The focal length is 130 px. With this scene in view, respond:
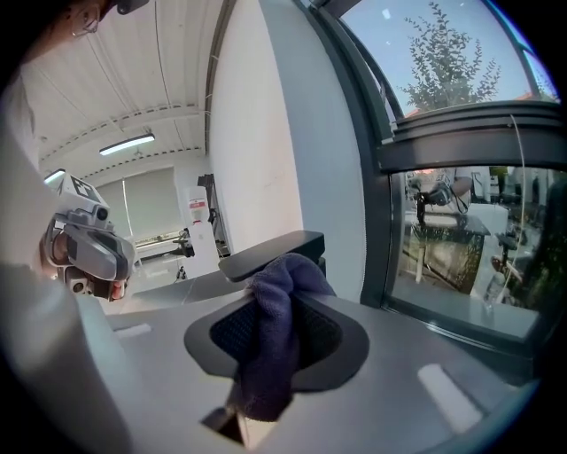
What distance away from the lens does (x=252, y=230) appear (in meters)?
0.602

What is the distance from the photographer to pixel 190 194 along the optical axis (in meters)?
1.486

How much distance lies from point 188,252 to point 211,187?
1.439 m

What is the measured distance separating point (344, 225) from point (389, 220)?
0.771 ft

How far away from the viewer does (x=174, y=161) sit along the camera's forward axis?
3215 mm

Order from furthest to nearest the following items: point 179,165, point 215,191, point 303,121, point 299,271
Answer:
point 179,165
point 215,191
point 303,121
point 299,271

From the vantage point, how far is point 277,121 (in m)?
0.241

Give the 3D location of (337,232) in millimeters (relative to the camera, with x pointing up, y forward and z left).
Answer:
(-20, 293, -130)

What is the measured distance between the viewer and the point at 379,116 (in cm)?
26.8

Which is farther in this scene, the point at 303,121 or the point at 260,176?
the point at 260,176

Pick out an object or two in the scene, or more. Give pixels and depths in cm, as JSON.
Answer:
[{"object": "cloth", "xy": [270, 341], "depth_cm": 8.9}]

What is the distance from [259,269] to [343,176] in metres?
0.291

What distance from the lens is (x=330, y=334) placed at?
0.213 ft

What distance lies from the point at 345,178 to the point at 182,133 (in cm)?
388.3

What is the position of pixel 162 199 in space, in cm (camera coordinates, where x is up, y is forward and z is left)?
(75.9, 327.3, 355.8)

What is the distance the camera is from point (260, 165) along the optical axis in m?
0.368

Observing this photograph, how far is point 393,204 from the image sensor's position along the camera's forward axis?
380mm

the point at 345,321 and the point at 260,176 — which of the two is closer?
the point at 345,321
